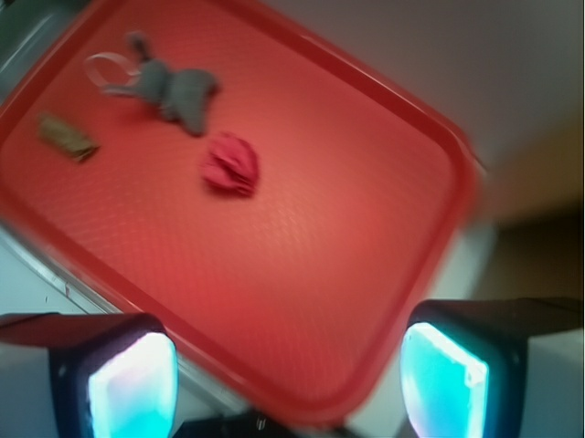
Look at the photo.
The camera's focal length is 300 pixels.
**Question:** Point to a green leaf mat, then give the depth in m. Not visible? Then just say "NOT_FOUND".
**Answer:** NOT_FOUND

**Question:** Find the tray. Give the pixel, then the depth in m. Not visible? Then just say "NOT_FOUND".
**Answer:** (366,211), 0.289 meters

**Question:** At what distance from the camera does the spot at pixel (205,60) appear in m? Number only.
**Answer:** 0.304

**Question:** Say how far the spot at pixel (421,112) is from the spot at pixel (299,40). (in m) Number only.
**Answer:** 0.147

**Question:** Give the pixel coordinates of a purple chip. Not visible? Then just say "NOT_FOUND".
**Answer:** NOT_FOUND

